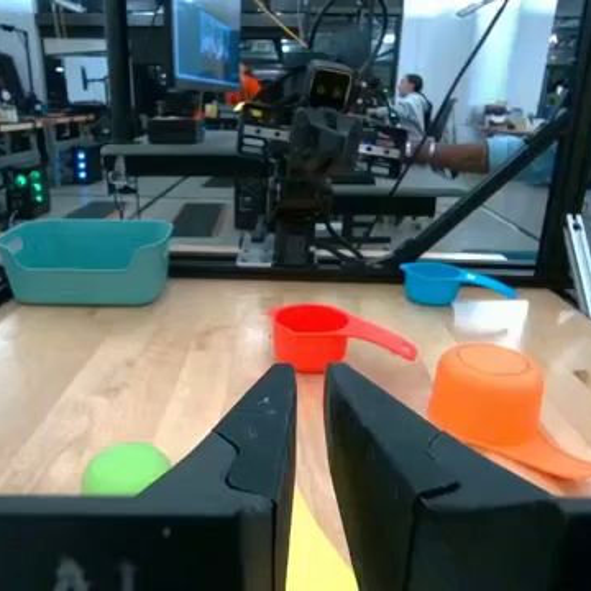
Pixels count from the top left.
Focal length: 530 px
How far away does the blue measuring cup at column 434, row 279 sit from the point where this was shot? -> Approx. 66.0 centimeters
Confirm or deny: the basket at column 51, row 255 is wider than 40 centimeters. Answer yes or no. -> No
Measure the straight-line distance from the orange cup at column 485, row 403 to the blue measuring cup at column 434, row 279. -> Approx. 31.0 centimeters
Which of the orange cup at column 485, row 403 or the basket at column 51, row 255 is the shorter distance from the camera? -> The orange cup
